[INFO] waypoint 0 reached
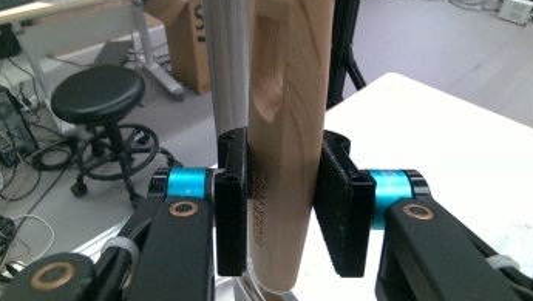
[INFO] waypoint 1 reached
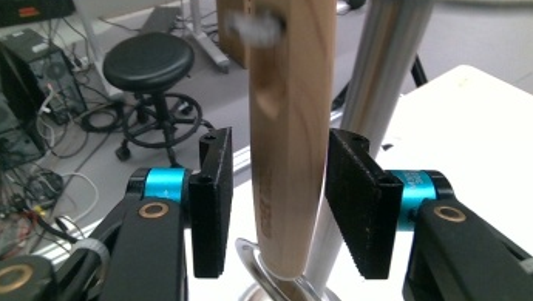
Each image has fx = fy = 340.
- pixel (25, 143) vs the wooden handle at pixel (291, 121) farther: pixel (25, 143)
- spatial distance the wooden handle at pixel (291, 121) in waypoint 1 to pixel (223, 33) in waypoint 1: 6.3 ft
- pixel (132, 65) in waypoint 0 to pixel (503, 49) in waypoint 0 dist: 8.2 ft
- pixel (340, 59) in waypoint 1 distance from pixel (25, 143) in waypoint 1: 5.3 ft
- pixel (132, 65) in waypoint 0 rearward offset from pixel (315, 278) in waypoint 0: 5.4 ft
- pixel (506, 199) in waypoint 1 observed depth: 1.7 ft
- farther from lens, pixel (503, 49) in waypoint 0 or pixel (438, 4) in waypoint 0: pixel (438, 4) in waypoint 0
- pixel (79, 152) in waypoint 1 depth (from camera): 4.6 ft
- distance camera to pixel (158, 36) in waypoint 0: 7.9 ft
